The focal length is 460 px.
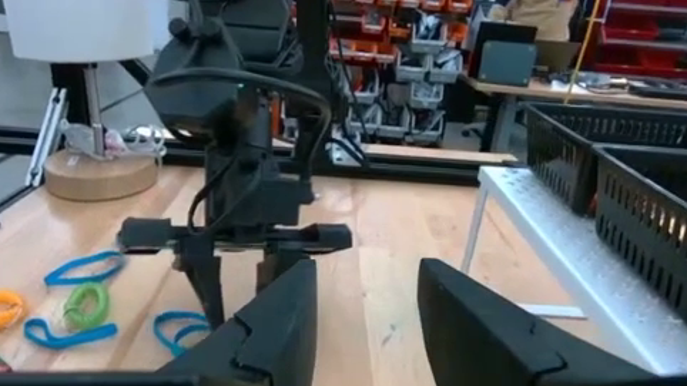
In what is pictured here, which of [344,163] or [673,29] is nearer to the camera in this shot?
[344,163]

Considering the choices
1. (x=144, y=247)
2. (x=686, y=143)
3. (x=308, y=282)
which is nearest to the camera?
(x=308, y=282)

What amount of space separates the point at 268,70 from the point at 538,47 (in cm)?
235.9

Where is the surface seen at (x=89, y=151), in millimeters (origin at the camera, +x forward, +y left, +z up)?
(606, 345, 56)

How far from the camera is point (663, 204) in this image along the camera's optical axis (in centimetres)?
21.2

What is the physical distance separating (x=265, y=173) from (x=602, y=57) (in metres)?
4.304

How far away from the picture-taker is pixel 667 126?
1.251 feet

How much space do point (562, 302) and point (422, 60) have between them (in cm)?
196.4

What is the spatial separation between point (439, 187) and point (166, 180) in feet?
1.349

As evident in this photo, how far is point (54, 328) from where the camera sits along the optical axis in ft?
1.168

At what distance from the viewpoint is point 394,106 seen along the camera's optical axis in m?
2.419

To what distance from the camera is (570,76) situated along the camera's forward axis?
2.407m

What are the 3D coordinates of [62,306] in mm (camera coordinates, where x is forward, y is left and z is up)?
(381, 243, -98)

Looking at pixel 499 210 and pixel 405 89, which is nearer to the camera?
pixel 499 210

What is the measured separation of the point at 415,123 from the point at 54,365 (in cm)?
222.3

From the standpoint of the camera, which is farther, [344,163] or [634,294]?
[344,163]

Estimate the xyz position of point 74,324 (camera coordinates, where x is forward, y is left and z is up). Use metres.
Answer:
(0.360, 0.219, -0.107)

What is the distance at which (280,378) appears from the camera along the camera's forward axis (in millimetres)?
61

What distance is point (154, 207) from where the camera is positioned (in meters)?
0.569

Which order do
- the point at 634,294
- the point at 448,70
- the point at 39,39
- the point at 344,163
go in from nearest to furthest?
the point at 634,294 → the point at 39,39 → the point at 344,163 → the point at 448,70

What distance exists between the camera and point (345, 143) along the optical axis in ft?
2.515

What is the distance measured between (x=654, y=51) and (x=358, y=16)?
287.8 centimetres

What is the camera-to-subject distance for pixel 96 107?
1.984ft
